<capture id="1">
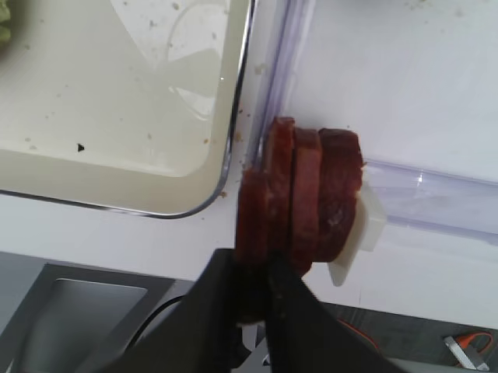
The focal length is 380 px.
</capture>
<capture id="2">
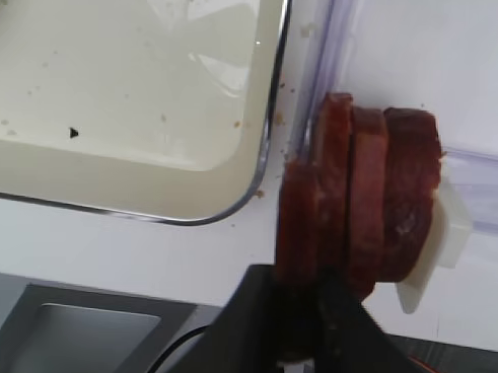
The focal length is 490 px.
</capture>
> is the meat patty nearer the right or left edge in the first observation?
Right.
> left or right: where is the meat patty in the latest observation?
Right.
